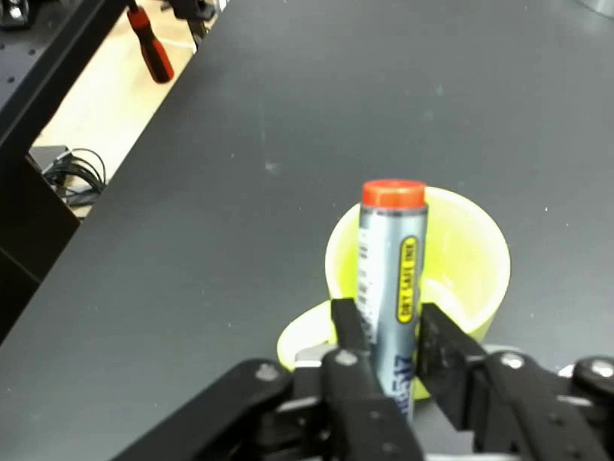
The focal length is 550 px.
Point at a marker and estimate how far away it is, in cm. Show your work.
Location: (394, 209)
Endpoints: (357, 295), (419, 300)
Span in the image = √((419 - 357)² + (300 - 295)²) = 62 px
Actual span ≈ 1.7 cm
Depth = focal length × actual span / span in the image = 550 × 1.7 / 62 = 15.1 cm
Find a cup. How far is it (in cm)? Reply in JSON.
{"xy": [464, 281], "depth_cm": 28.9}
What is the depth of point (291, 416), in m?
0.12
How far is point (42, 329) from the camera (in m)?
0.38
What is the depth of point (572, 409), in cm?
10.1
